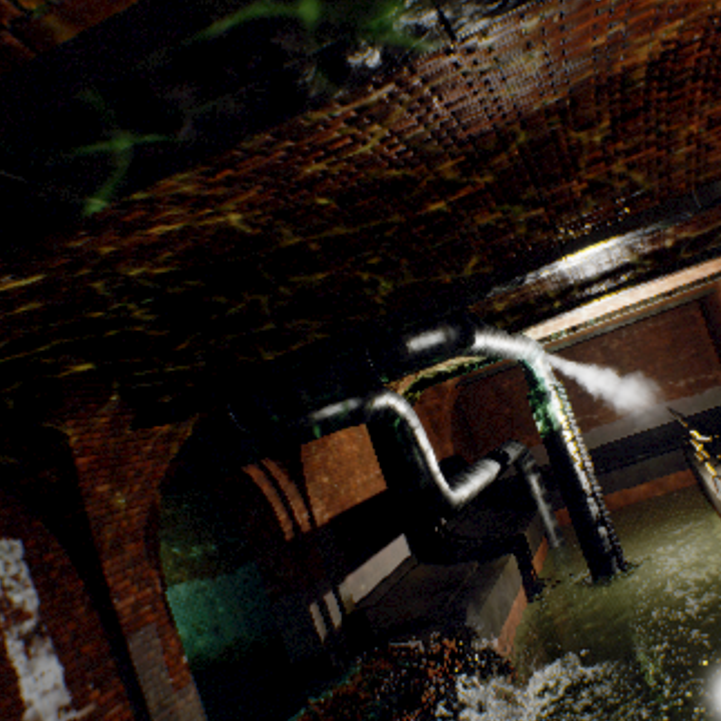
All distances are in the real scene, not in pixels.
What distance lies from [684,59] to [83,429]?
6029 mm

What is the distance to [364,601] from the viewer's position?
44.1 ft

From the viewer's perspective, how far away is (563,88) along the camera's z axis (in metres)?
3.91

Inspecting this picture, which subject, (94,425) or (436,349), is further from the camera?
(436,349)

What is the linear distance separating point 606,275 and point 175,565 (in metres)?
9.24

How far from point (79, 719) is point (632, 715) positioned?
13.7m

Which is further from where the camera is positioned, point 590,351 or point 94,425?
point 590,351

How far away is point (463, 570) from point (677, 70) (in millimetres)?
13032

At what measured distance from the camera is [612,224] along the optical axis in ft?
20.2

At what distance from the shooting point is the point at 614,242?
6.31 metres

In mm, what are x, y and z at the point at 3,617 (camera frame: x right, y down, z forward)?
(-3214, 2397, 7116)

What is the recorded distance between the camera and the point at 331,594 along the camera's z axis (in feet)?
40.7

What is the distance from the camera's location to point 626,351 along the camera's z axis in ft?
80.8

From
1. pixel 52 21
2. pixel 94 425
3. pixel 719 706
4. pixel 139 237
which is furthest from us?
pixel 719 706

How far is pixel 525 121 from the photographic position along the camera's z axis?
4.23m

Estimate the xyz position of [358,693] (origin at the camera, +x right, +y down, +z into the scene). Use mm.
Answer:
(41, 5092, 10836)

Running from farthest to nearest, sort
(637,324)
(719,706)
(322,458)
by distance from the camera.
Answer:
1. (637,324)
2. (719,706)
3. (322,458)

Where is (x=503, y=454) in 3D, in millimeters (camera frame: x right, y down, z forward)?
(3654, 2363, 17361)

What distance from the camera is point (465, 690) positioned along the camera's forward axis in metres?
10.2

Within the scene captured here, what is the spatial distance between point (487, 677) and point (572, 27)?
427 inches

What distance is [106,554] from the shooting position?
803 centimetres

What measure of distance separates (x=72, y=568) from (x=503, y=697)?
24.8ft
